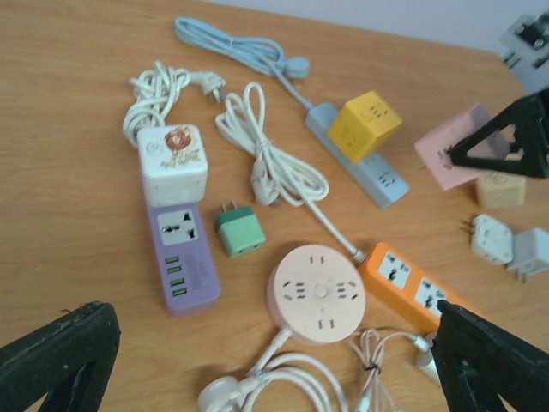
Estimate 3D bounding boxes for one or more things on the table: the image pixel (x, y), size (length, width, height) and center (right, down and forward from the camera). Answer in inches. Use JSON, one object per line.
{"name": "white plug adapter", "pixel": [174, 165], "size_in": [2.3, 2.2, 3.6], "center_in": [-4.1, -1.0, 13.2]}
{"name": "white usb cable", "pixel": [276, 172], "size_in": [10.7, 3.6, 1.8], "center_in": [0.3, -1.4, 16.0]}

